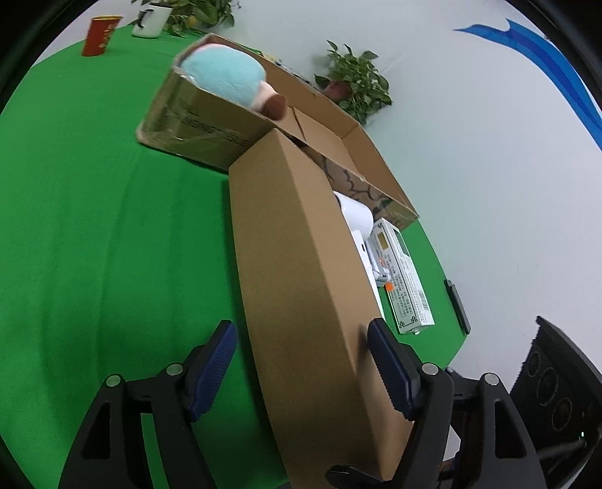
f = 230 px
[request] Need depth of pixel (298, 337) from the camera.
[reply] 11.8 cm
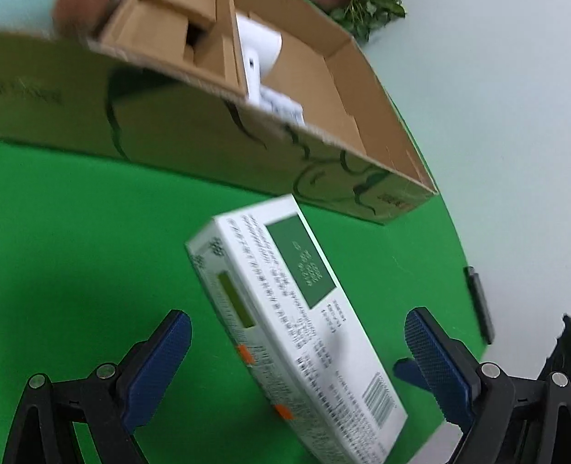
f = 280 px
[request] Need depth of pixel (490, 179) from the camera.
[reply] 57.5 cm
